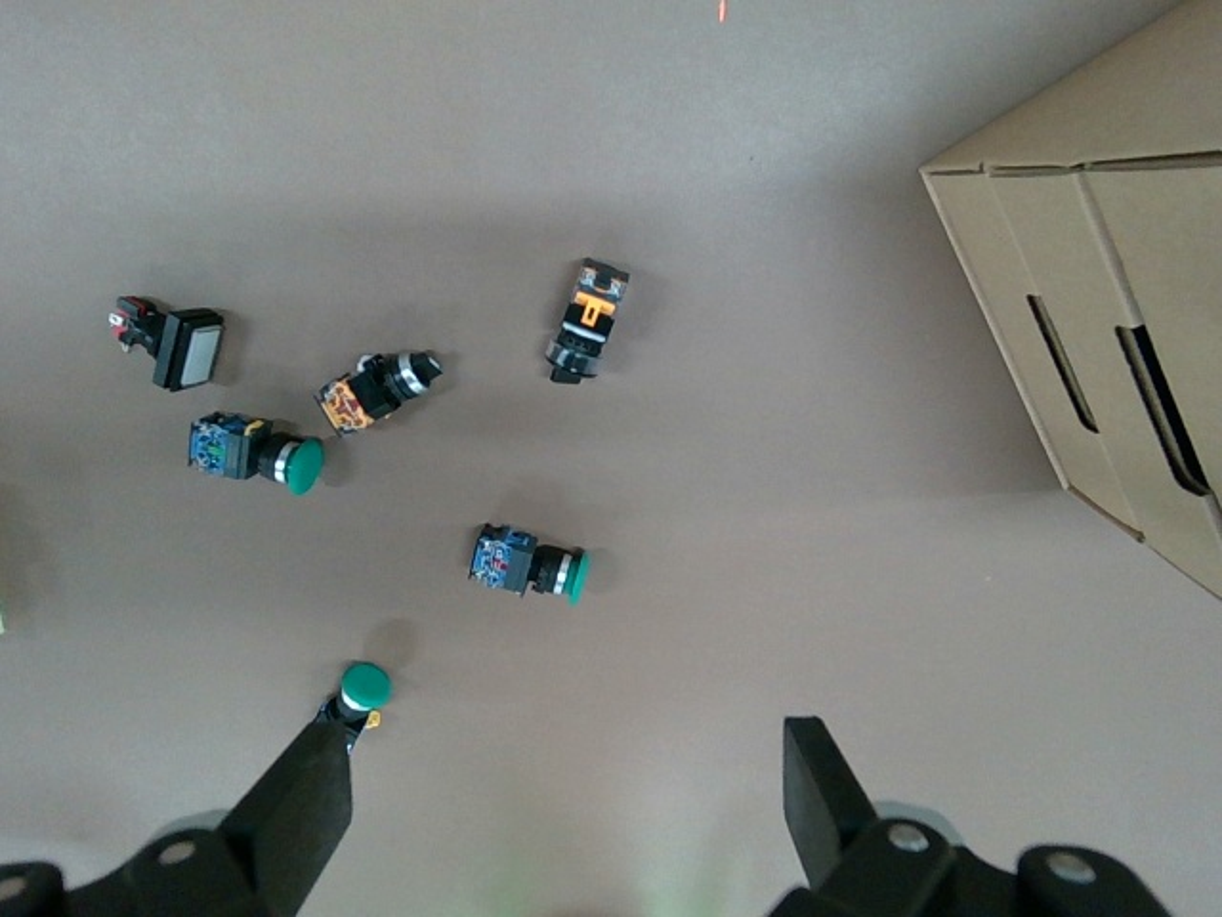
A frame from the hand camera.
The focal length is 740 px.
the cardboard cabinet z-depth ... 29.6 cm
